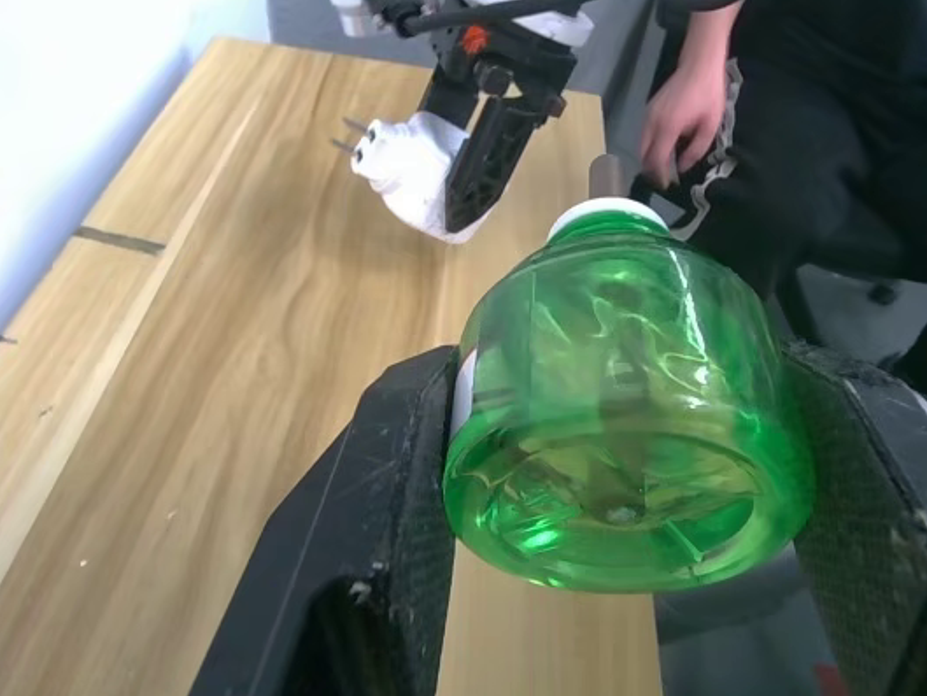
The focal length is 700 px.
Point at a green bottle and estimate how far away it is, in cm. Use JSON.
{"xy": [629, 456], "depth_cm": 7.3}
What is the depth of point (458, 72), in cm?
30.6
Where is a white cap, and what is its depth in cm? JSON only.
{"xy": [598, 205], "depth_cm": 10.5}
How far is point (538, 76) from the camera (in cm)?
28.9
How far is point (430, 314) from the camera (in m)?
0.36
